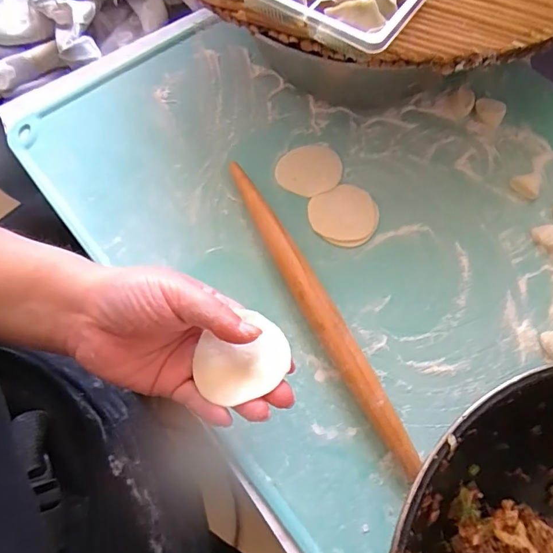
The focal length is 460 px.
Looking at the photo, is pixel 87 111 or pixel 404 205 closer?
pixel 404 205

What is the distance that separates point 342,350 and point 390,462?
91 millimetres

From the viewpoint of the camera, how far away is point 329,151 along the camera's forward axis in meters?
0.456

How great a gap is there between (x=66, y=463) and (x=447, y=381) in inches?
10.98

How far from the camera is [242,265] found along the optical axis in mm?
415

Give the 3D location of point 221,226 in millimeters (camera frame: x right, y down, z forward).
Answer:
(-51, -47, 433)

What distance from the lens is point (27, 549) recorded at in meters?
0.196

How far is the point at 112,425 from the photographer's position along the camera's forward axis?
0.326m

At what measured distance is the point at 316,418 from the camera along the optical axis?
360mm

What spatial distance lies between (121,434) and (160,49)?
0.419 metres

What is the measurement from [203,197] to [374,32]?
213 millimetres

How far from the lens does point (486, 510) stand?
31.0 cm

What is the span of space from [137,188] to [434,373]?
32.3cm

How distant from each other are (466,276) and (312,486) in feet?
0.723

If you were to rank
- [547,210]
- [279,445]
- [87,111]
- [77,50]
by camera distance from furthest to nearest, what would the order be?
[77,50], [87,111], [547,210], [279,445]

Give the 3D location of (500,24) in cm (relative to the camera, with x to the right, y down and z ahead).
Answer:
(18.0, -20.2, 36.2)

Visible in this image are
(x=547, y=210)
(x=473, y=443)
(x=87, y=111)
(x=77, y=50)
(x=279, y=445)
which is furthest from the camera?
(x=77, y=50)

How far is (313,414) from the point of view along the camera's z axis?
1.187ft

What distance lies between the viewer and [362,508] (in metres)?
0.333

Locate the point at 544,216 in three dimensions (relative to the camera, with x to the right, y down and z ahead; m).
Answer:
(0.253, -0.057, 0.423)

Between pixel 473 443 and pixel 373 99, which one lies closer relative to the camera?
pixel 473 443

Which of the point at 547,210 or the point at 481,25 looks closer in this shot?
the point at 481,25

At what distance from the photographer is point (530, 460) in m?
0.324
